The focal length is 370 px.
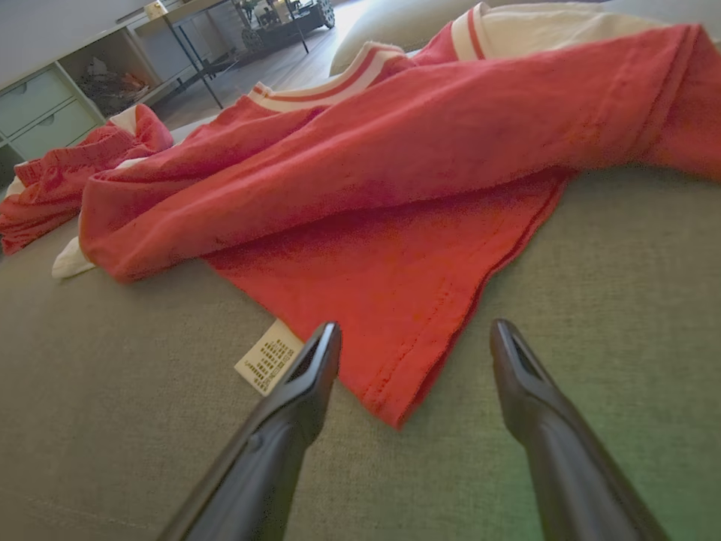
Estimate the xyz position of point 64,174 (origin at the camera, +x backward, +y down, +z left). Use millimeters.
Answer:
(-377, -87, 272)

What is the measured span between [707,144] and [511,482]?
145mm

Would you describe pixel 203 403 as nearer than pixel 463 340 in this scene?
No

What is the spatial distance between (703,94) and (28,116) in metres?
2.481

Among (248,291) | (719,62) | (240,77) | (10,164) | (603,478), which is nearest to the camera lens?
(603,478)

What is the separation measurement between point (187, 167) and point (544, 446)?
255 millimetres

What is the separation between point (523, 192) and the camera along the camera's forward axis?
0.532 ft

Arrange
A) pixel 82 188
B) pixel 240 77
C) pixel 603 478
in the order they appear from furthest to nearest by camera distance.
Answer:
1. pixel 240 77
2. pixel 82 188
3. pixel 603 478

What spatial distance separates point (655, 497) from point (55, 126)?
2.550m

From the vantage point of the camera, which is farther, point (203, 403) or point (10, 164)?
point (10, 164)

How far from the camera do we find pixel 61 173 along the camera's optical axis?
1.238ft

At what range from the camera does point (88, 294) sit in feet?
0.895

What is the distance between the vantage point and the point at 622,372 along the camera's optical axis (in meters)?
0.108

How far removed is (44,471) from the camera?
203 millimetres

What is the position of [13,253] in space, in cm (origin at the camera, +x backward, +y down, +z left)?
(-43.1, -1.7, 36.8)

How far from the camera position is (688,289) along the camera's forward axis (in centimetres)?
11.3

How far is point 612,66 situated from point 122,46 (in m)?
2.873

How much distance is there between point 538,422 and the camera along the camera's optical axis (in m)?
0.067

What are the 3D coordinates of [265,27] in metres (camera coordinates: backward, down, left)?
(-2.734, -1.657, 0.639)

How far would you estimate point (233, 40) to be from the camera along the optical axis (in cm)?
302.6

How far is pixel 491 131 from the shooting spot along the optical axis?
0.491ft

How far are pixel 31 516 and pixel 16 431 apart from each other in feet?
0.179
